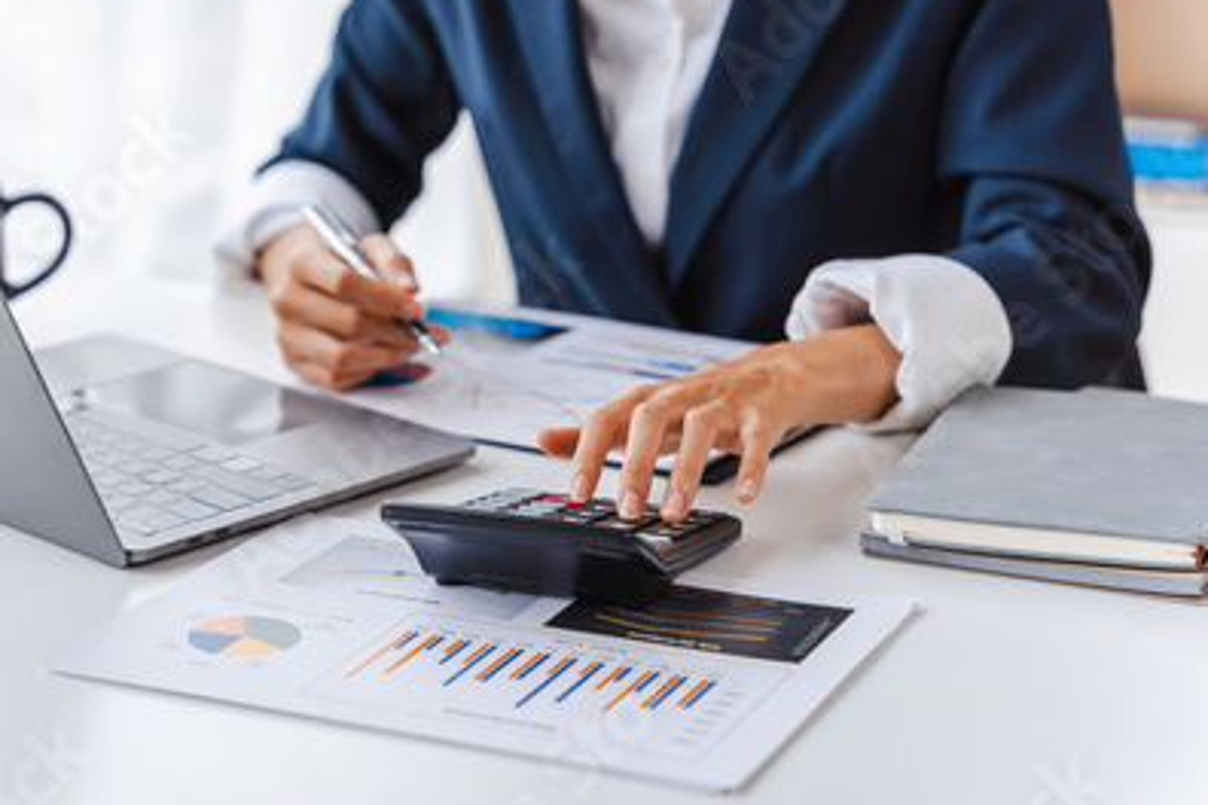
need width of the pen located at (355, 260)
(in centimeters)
1.0
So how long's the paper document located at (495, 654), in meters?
0.302
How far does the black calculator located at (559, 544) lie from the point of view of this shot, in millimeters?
1025
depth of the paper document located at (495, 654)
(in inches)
39.4
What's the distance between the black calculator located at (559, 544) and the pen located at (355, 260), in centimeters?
40.0
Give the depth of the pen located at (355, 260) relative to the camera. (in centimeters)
139.1
